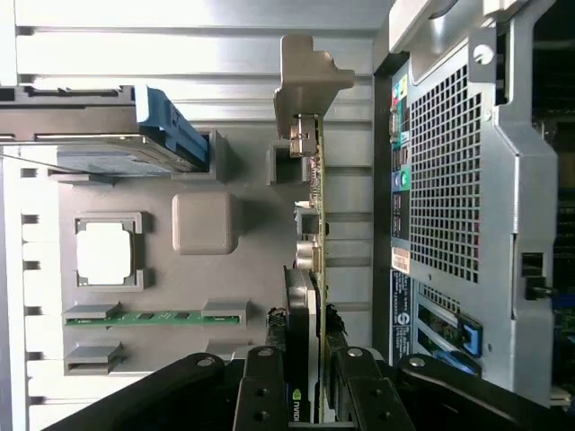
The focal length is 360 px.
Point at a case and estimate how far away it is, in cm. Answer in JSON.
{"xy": [466, 179], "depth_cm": 18.0}
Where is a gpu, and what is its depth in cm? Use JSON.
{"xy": [314, 224], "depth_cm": 14.6}
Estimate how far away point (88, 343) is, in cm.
29.9
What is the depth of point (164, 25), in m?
0.30
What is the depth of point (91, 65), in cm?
30.2
